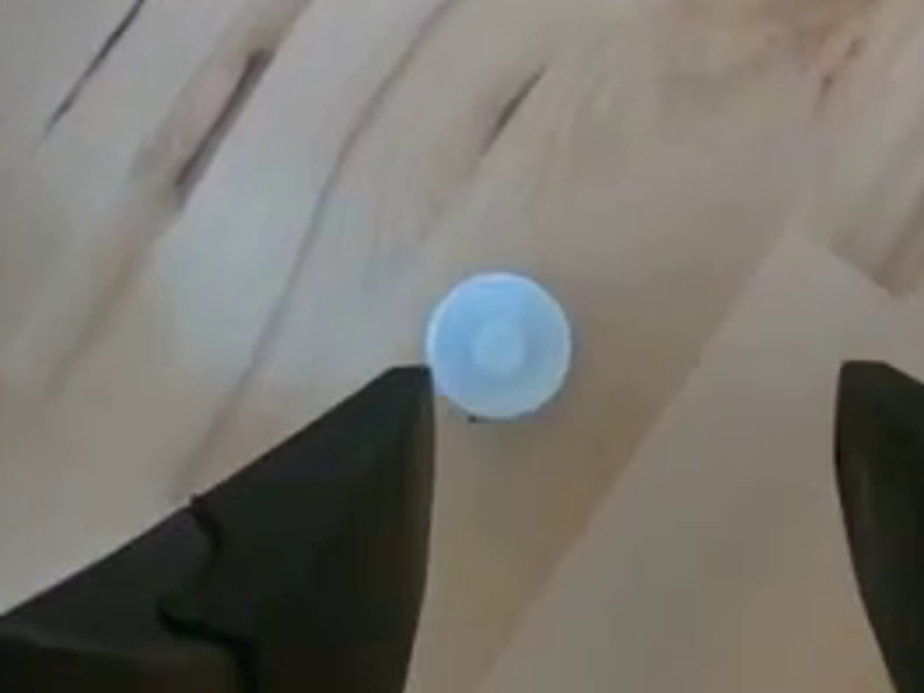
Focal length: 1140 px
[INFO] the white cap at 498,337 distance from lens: 16.9 cm
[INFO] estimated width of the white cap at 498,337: 2.1 cm
